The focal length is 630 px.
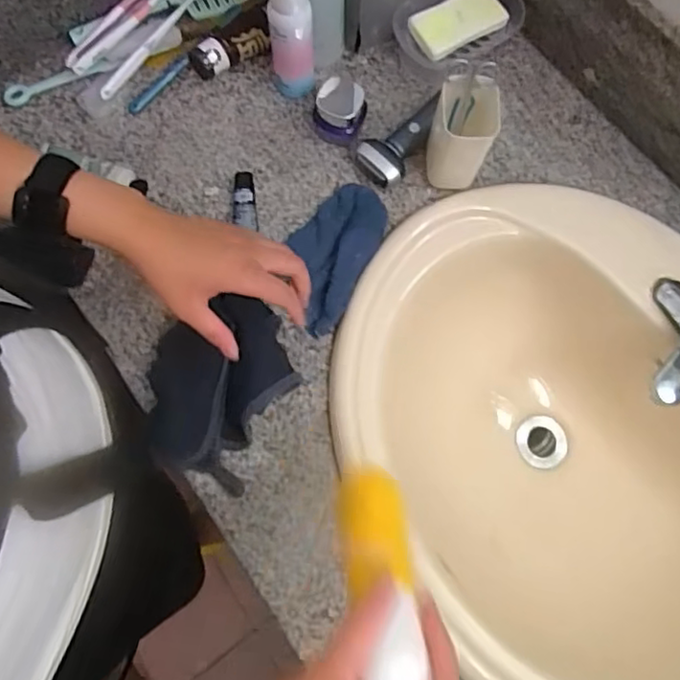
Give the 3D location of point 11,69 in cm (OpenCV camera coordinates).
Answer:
(-36.8, -30.7, 66.4)

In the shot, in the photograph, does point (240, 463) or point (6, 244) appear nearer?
point (6, 244)

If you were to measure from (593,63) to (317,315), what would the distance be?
41.0cm

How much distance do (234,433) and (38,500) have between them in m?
0.220

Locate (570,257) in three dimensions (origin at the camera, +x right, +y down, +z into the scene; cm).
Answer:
(23.8, -9.2, 63.8)

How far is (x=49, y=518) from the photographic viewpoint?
1.280 feet

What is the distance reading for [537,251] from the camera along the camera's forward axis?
0.648m

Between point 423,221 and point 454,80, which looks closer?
point 454,80

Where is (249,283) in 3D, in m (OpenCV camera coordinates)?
(-0.070, -0.050, 0.489)

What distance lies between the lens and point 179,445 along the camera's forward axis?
1.938 ft

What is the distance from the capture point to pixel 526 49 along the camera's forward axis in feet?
2.287

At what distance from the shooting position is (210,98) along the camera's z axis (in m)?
0.676

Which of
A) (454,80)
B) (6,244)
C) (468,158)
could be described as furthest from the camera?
(468,158)

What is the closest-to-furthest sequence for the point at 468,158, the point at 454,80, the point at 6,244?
the point at 6,244, the point at 454,80, the point at 468,158

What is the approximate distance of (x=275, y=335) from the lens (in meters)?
0.617

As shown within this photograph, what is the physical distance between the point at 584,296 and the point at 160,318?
1.427 feet

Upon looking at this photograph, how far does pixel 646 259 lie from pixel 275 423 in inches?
16.01

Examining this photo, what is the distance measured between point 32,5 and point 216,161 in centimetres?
25.1

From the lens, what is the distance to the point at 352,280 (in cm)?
62.3

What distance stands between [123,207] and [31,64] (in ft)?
1.171

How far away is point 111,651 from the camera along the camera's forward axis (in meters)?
0.724

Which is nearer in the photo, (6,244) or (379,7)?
(6,244)

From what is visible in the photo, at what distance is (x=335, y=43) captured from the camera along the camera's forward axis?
2.176 feet
